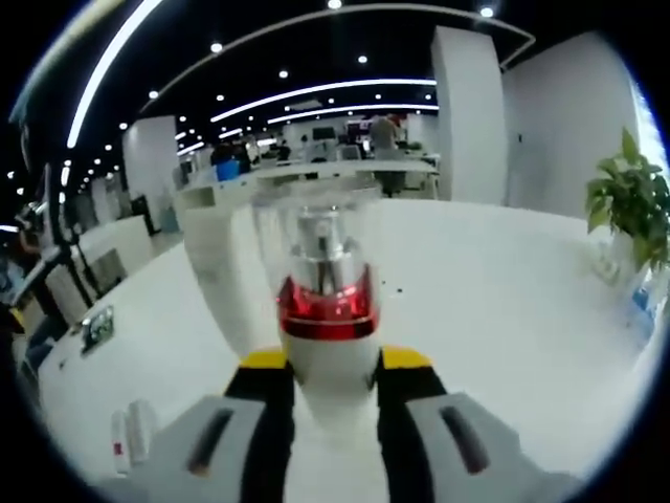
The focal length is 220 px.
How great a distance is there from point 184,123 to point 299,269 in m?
6.236

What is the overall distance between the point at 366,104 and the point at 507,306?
18.732ft

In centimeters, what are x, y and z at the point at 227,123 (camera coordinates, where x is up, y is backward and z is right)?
(344.5, -471.3, -292.6)

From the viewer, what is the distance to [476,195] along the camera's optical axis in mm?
2061

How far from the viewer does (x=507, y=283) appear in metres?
0.292

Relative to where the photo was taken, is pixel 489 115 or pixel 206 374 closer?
pixel 206 374

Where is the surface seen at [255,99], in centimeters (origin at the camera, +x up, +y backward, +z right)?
(370.4, -419.7, -195.0)

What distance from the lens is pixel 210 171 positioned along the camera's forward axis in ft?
8.997

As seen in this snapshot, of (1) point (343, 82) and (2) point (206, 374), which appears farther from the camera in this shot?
(1) point (343, 82)

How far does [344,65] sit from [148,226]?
4.982 metres

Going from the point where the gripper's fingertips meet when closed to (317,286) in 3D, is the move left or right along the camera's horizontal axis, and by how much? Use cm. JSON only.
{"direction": "left", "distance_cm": 1.7}

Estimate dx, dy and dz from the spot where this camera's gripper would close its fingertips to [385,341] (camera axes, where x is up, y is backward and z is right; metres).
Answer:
(-0.052, -0.110, 0.048)

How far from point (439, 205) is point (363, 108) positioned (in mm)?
5170

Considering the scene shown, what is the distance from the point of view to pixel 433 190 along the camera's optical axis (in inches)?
81.21

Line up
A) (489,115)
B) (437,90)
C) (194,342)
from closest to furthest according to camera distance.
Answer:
(194,342) → (489,115) → (437,90)

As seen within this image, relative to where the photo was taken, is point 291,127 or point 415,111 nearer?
point 415,111

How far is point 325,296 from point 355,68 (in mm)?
4908

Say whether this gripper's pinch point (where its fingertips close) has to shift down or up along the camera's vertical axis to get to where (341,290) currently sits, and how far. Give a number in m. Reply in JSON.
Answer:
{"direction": "up", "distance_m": 0.042}

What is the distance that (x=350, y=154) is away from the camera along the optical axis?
149.60 inches

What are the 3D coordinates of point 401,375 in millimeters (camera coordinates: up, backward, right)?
(-51, -76, 27)

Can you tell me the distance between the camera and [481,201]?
2079 millimetres

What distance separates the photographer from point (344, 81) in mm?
3702

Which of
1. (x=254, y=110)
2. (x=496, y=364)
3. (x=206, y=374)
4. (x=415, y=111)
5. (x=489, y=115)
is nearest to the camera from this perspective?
(x=496, y=364)

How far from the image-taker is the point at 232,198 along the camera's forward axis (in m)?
2.524

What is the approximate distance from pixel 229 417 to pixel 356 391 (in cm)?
5.9

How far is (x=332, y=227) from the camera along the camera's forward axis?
68 millimetres

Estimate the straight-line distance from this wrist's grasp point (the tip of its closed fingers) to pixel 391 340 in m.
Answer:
0.133
